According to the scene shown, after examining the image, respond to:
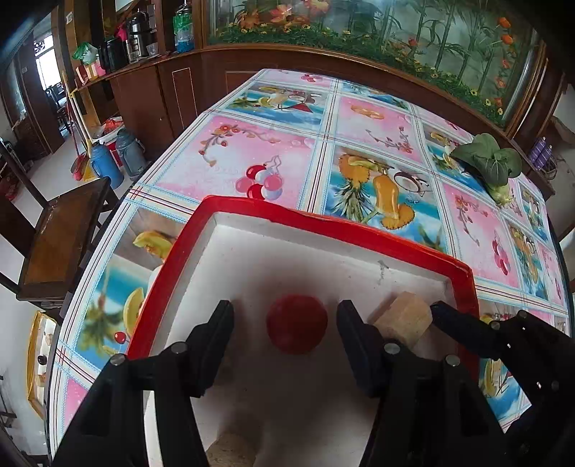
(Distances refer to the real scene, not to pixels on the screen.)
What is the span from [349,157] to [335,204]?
7.4 centimetres

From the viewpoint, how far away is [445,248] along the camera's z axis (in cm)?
16.2

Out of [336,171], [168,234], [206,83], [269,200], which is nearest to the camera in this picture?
[168,234]

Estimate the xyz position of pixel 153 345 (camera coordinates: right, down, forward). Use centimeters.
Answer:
(-7.3, 5.5, 9.9)

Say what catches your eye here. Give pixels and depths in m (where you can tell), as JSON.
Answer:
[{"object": "wooden chair", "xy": [61, 229]}, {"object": "fruit-patterned tablecloth", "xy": [252, 150], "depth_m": 0.198}, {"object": "round red fruit", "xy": [297, 329], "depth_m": 0.098}, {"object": "green leafy vegetable", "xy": [491, 163]}]

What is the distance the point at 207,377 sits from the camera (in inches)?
2.67

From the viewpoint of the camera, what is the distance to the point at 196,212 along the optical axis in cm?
12.2

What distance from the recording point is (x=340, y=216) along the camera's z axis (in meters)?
0.168

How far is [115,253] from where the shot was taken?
0.412 feet

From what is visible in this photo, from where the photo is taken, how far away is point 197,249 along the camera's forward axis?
13.4 cm

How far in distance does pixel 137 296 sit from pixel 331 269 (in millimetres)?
130

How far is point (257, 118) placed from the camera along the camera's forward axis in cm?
22.8

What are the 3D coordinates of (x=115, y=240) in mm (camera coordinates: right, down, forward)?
(-126, -6, 130)

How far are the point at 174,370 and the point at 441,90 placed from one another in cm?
128.3

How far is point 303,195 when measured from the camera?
17.6 cm

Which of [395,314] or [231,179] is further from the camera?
[231,179]

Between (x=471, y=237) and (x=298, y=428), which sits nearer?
(x=298, y=428)

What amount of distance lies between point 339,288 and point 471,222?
0.193 metres
